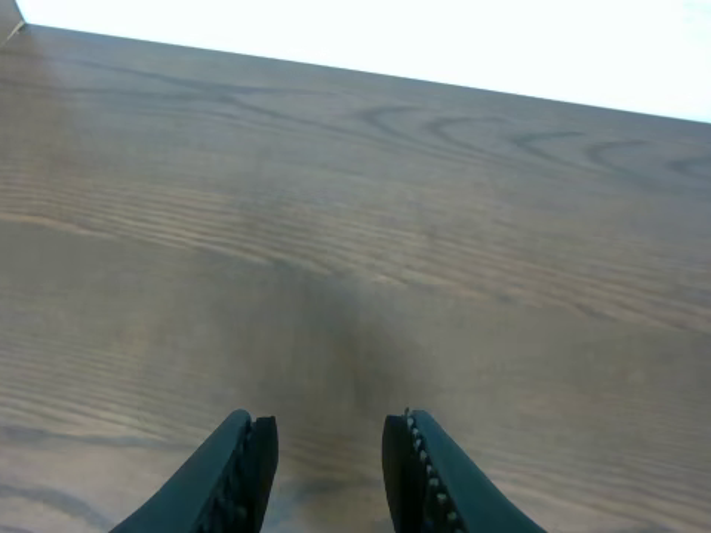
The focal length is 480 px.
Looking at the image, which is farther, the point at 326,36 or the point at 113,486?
the point at 326,36

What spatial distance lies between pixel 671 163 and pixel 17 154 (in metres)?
0.790

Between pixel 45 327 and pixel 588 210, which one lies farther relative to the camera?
pixel 588 210

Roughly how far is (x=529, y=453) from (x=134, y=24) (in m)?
0.716

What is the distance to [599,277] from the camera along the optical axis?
507 mm

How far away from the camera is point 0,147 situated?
524mm

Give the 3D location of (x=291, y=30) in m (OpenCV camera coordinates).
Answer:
(-0.087, -0.318, 0.641)

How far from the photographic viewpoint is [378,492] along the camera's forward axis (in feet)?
1.194

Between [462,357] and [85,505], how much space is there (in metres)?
0.322

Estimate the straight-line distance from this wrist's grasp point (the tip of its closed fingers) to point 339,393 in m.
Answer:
0.318

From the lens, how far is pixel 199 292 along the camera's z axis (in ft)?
1.461

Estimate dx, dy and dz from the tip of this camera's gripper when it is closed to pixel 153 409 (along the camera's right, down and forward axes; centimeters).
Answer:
(-15.7, 8.1, 28.4)

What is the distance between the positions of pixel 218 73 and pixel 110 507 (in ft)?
1.752

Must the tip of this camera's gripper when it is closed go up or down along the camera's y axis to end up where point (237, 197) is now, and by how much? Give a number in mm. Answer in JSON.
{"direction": "up", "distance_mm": 109}

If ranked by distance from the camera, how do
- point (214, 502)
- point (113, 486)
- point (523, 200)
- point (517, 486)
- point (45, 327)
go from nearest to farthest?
point (214, 502), point (113, 486), point (517, 486), point (45, 327), point (523, 200)

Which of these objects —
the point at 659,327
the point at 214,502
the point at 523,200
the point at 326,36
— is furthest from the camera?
the point at 326,36

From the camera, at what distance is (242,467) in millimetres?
84

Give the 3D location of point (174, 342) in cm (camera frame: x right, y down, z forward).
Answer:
(-15.9, 6.7, 41.3)

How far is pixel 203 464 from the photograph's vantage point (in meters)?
0.071

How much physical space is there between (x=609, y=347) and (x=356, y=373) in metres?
0.241

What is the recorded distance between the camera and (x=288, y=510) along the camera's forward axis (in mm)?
349

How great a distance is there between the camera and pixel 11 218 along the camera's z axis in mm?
469

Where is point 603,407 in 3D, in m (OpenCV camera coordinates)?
(0.214, 0.122, 0.424)

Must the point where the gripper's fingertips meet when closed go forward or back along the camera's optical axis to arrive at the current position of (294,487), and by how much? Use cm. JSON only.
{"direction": "forward", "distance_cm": 26.3}

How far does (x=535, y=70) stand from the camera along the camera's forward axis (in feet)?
2.148

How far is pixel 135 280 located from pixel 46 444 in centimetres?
15.6
